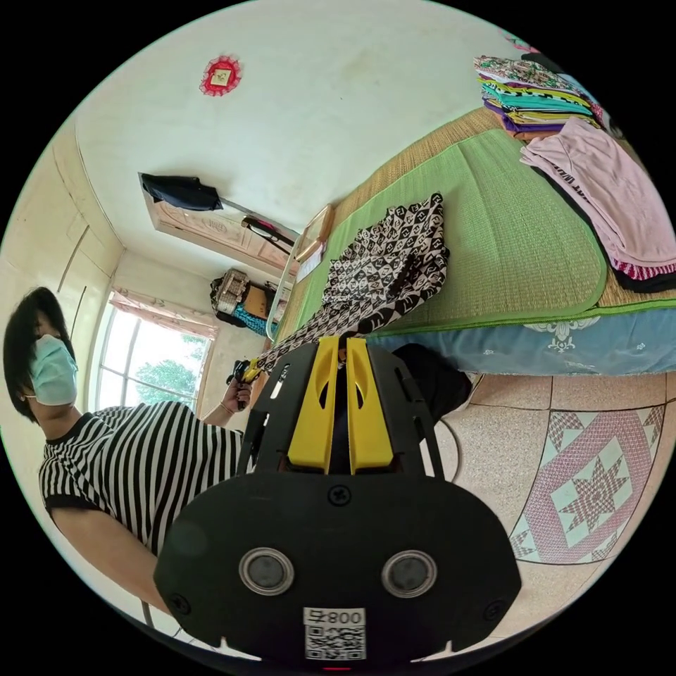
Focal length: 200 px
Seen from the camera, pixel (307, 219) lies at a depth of 146 centimeters.
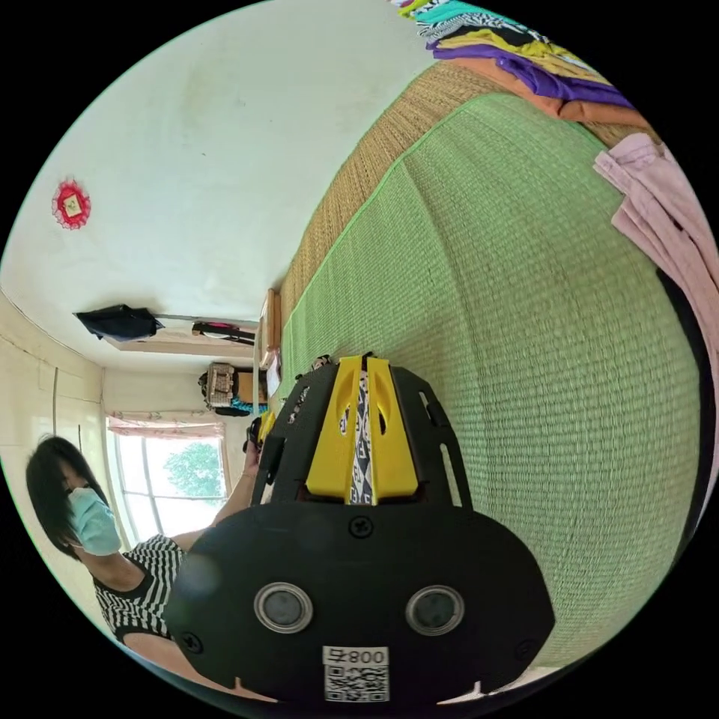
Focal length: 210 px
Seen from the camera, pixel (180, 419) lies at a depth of 246 centimeters.
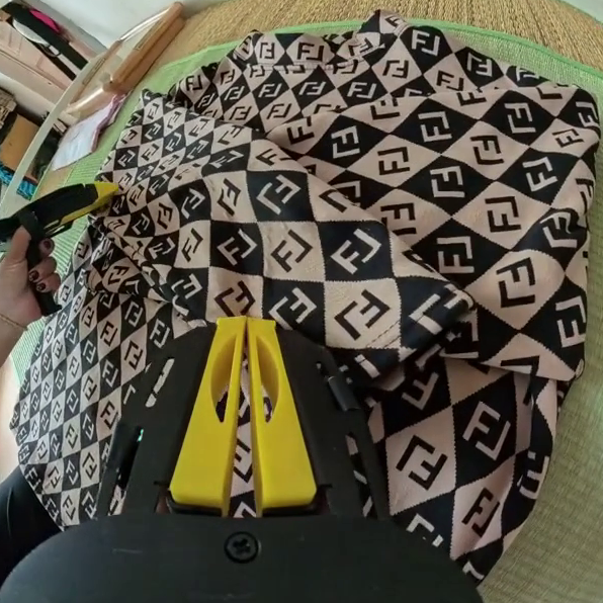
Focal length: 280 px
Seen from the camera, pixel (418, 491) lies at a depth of 14 centimeters.
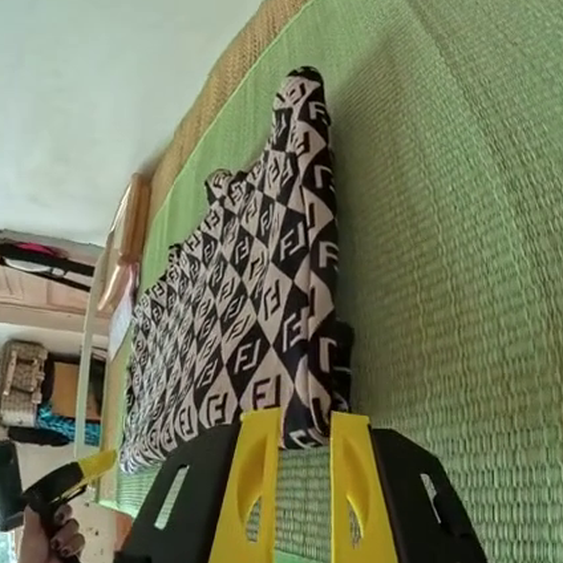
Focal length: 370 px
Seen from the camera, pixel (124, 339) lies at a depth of 106 centimeters.
